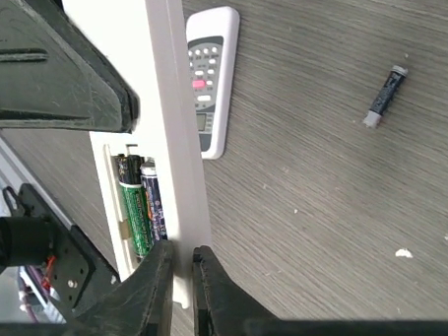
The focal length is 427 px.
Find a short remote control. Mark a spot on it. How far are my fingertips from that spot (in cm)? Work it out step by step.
Where the fingertips would meet: at (182, 249), depth: about 14.9 cm
Short remote control: at (211, 76), depth: about 37.4 cm
Ahead = object depth - fingertip depth = 37.4 - 14.9 = 22.5 cm
Right of the fingertips: about 2.0 cm
Down from the fingertips: about -12.7 cm
Straight-line distance = sqrt(ahead^2 + right^2 + down^2) = sqrt(22.5^2 + 2.0^2 + (-12.7)^2) = 25.9 cm
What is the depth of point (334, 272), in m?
0.31
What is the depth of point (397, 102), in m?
0.28
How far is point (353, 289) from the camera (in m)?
0.30
